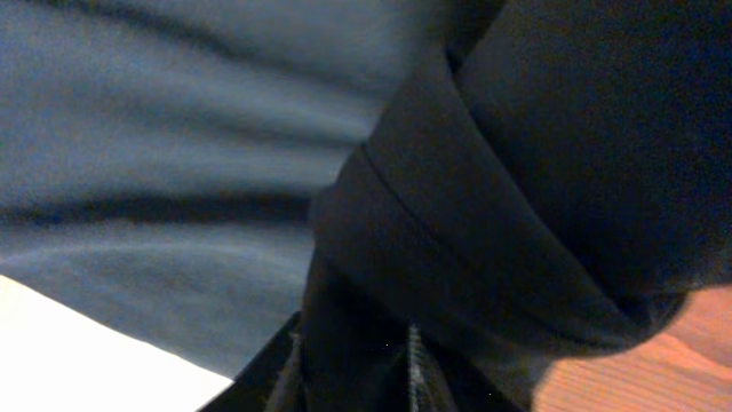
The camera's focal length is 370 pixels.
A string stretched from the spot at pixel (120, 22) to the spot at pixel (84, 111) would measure 40 mm.
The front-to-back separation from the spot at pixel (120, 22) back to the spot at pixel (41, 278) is 54 mm.
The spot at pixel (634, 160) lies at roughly 73 mm from the camera.
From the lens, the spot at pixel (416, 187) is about 79 mm away.
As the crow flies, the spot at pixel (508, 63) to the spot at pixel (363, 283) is 56 mm.
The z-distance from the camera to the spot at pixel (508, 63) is 76 mm.
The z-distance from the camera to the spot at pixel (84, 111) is 141 mm.
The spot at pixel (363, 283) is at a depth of 84 mm.
